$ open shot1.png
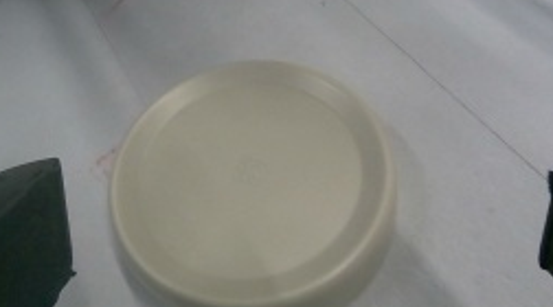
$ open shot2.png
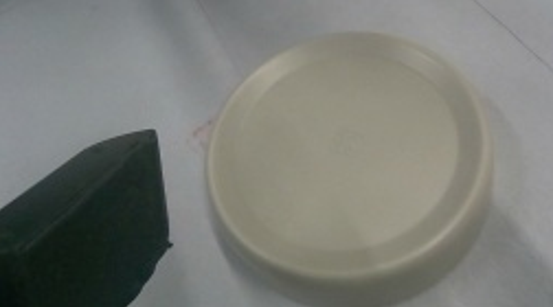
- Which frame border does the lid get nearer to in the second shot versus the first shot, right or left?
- right
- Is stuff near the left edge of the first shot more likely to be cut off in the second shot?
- no
